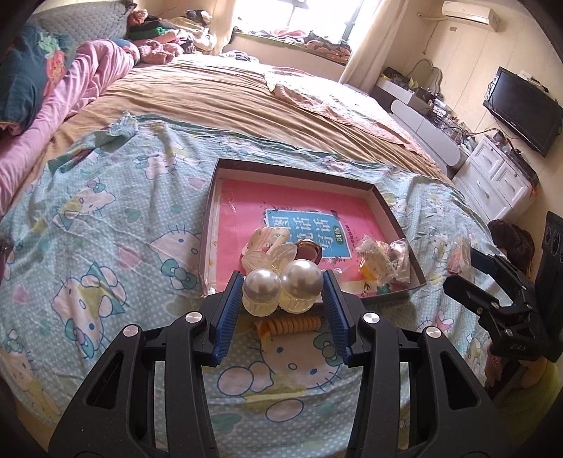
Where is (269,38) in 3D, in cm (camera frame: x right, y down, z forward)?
(-14.5, -225.7, 191.2)

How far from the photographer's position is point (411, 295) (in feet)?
0.934

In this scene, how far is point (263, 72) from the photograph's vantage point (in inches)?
41.35

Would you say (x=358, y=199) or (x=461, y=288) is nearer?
(x=461, y=288)

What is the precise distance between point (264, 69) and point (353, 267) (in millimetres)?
1334

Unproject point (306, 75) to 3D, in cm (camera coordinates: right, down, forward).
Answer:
(18.3, -109.0, 131.1)

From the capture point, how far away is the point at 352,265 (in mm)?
294

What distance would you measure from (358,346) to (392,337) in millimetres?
13

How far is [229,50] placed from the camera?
1.928 meters

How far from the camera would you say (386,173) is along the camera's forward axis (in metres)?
0.518

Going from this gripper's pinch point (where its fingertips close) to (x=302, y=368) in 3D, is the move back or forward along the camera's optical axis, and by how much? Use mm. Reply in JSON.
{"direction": "forward", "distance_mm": 54}

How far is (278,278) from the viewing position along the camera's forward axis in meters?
0.104

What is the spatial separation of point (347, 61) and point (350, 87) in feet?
1.429

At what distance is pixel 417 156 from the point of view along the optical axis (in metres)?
0.791

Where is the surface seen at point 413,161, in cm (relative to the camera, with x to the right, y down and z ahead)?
(50.4, -24.0, 69.3)

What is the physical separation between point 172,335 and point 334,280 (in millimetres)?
78

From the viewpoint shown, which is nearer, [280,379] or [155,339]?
[155,339]

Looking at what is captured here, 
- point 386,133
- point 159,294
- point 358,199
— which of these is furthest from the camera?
point 386,133

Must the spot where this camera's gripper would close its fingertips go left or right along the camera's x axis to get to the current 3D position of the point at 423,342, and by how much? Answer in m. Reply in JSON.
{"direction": "right", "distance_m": 0.053}

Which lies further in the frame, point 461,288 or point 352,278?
point 352,278

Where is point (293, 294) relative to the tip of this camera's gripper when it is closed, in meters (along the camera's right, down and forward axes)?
(0.006, -0.001, -0.028)

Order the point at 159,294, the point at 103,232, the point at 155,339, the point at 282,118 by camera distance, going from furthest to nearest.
1. the point at 282,118
2. the point at 103,232
3. the point at 159,294
4. the point at 155,339

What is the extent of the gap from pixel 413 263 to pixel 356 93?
1.573 m

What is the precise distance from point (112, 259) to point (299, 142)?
0.471m

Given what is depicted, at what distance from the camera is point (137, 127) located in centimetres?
37.5

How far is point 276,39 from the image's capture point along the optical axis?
6.369ft

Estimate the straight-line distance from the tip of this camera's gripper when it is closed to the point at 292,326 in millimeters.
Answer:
98
